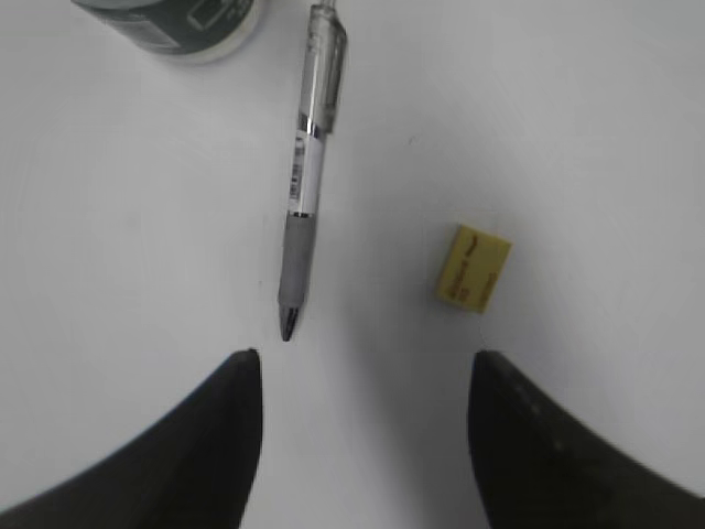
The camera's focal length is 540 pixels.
1. To aim at the grey-barrelled pen, where should the TCP go, across and up or down? Use m.
left by 0.013m, then up by 0.068m
2. The small yellow eraser — depth? Use m.
0.218m
3. In this wrist-cam shot, is the small yellow eraser on the left or the right side of the fingers?
right
